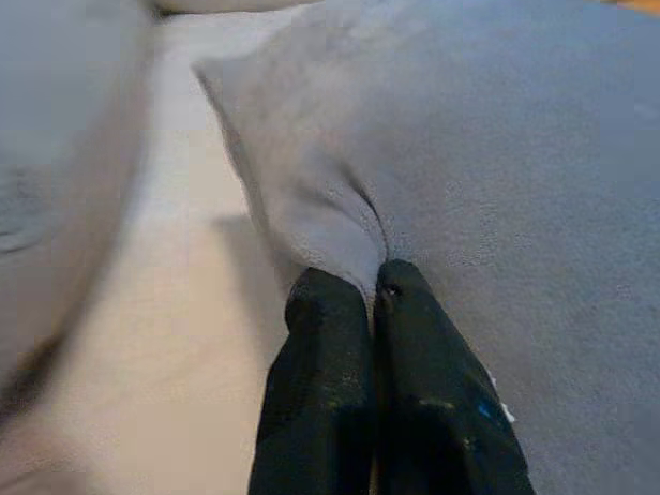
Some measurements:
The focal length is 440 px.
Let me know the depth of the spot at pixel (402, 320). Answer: Maybe 0.071 metres.
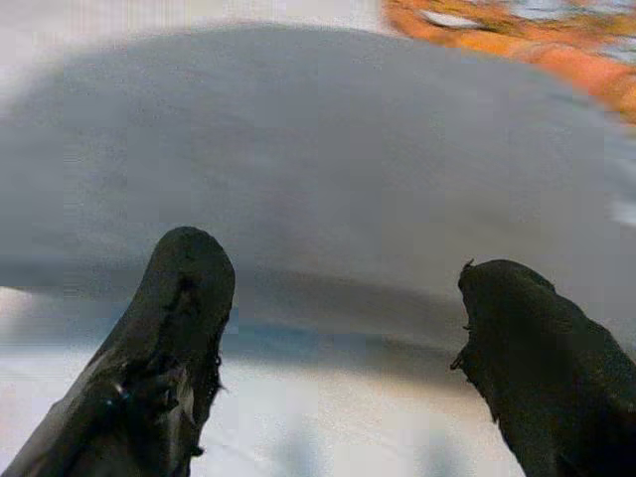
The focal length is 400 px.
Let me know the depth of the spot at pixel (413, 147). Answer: Maybe 0.184 metres.
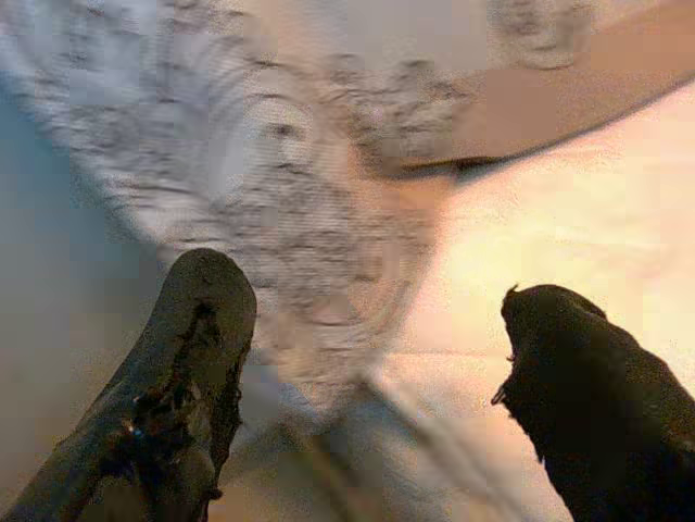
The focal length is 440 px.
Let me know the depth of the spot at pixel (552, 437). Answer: Maybe 0.083 metres.
